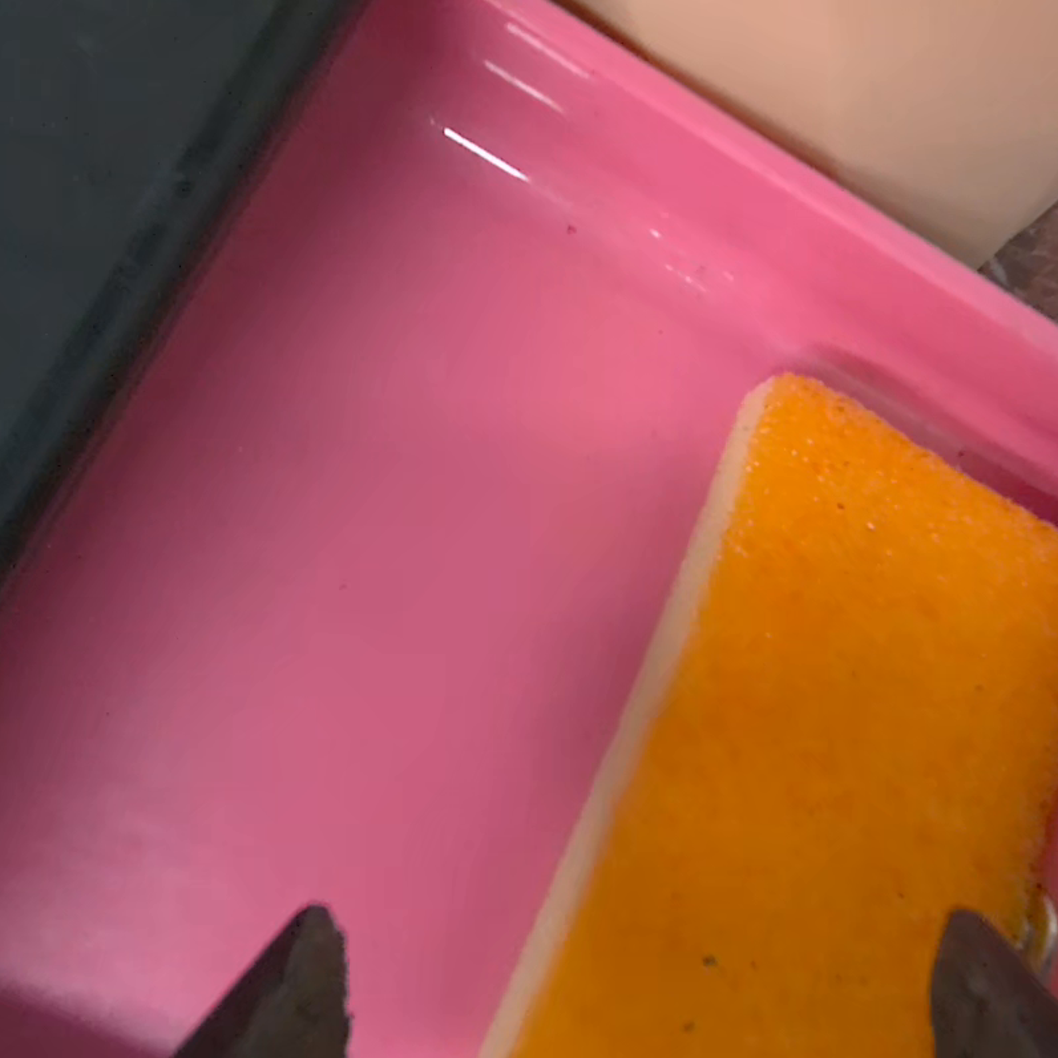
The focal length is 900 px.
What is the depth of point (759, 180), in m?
0.144
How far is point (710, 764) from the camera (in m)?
0.136
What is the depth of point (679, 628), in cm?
14.2
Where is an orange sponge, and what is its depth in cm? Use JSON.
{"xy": [822, 799], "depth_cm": 13.8}
